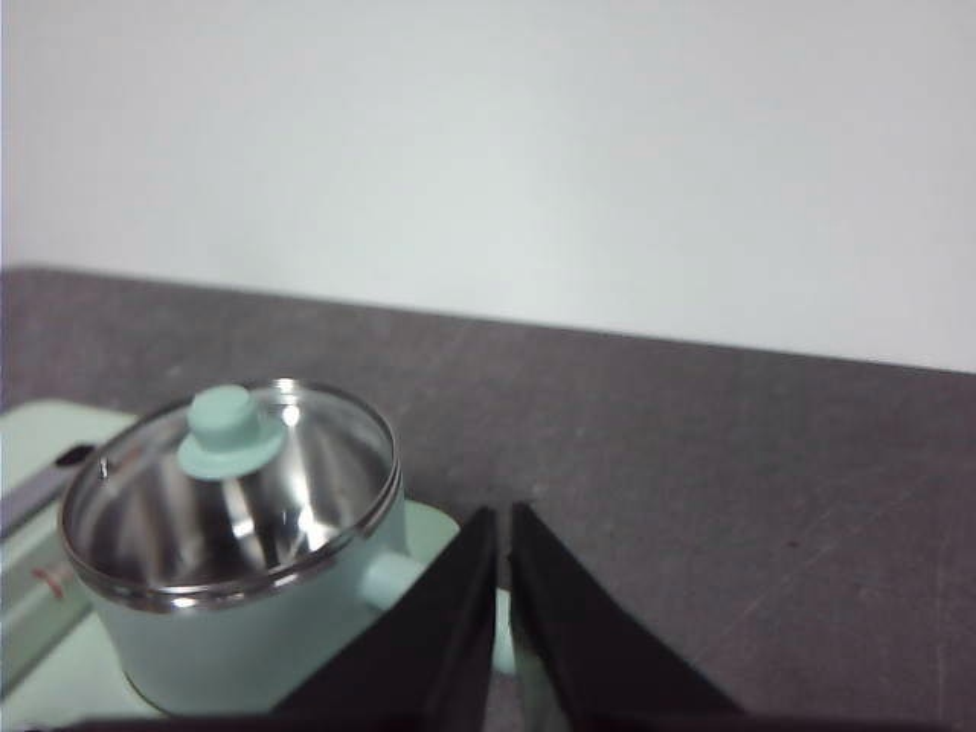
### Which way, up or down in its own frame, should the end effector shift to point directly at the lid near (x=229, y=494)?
down

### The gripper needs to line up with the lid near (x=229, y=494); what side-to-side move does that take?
14.5 cm to the left

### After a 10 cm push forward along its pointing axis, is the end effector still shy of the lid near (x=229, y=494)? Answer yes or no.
yes

